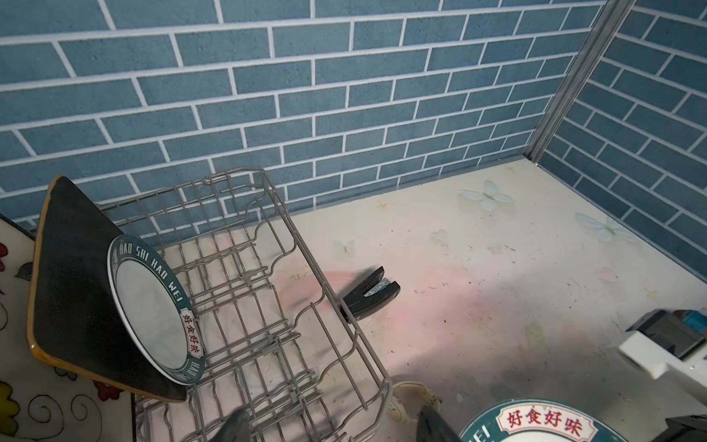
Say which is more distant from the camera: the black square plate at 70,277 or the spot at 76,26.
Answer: the spot at 76,26
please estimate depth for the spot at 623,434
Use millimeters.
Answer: 354 mm
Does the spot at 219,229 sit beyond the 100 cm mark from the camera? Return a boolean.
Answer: false
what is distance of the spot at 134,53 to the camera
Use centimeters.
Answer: 35.6 cm
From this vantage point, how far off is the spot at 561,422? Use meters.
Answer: 0.274 m
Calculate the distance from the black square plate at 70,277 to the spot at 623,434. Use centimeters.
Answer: 63.5 cm
